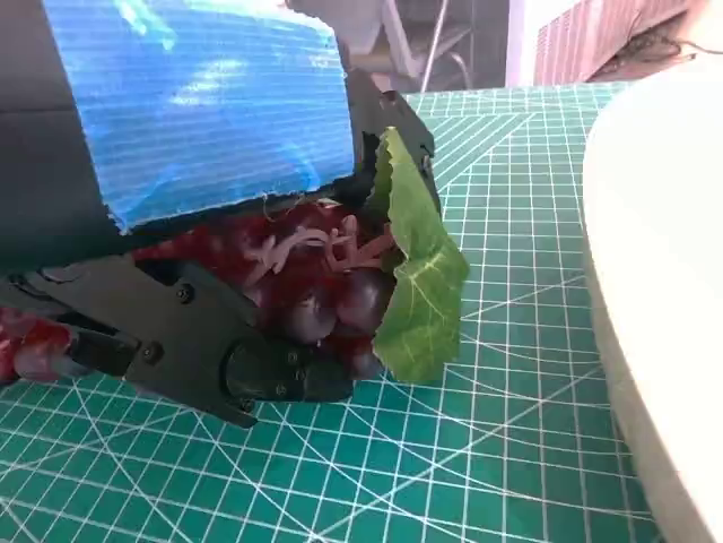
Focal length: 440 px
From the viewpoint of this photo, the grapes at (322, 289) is 111 mm away.
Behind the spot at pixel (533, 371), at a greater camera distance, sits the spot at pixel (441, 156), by 112 mm.
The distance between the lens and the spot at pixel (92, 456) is 138 mm.
